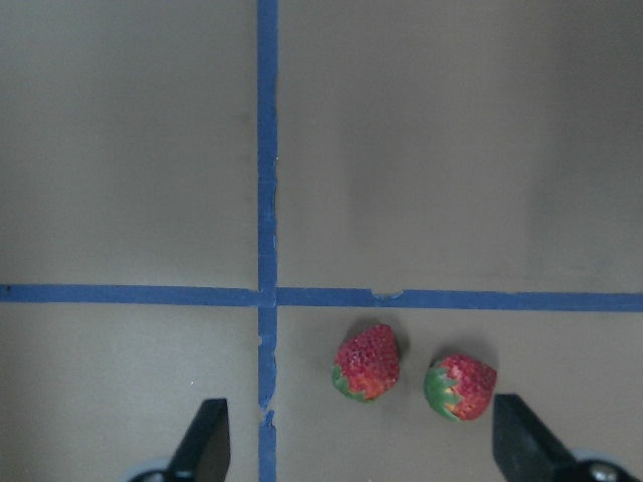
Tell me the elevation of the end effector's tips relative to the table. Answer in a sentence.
The drop is 8.5cm.
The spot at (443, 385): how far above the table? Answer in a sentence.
It's 2.3cm up.
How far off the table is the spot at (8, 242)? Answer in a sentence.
Its height is 0.0cm.
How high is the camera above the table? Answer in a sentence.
It's 23.4cm up.
